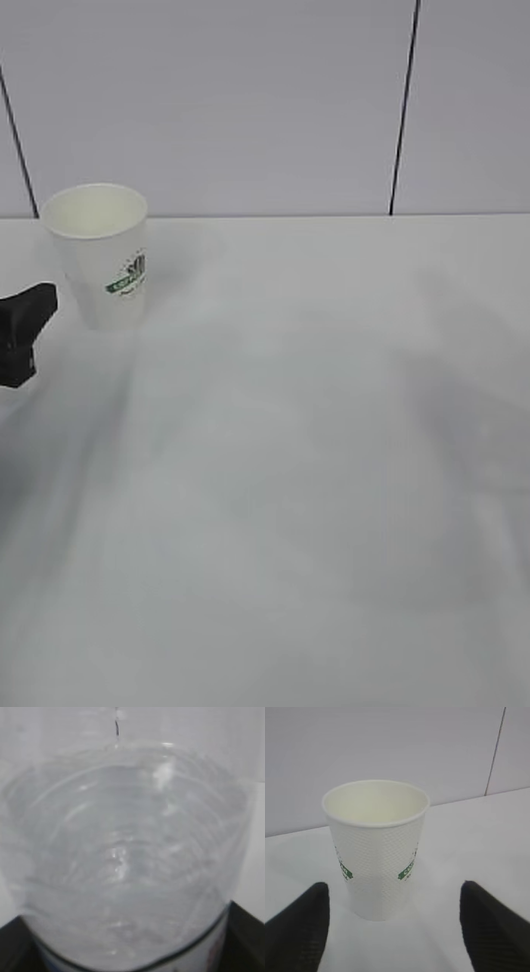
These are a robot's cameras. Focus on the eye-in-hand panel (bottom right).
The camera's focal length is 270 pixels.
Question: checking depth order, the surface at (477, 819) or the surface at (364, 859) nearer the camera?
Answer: The surface at (364, 859), by the look of it.

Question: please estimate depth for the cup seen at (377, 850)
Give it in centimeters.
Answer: I'd estimate 22.2 cm.

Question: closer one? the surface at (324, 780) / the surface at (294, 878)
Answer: The surface at (294, 878) is nearer.

